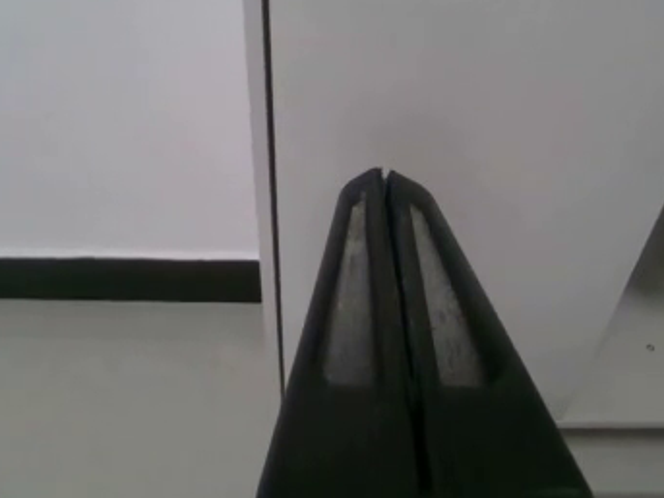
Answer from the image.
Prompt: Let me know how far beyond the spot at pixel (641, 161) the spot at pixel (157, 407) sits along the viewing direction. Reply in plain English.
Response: 0.333 metres more distance.

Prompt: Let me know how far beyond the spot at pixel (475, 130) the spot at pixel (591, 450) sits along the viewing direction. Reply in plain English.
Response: 0.307 metres more distance.

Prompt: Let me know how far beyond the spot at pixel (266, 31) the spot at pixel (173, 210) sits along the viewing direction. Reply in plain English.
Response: 0.403 metres more distance.

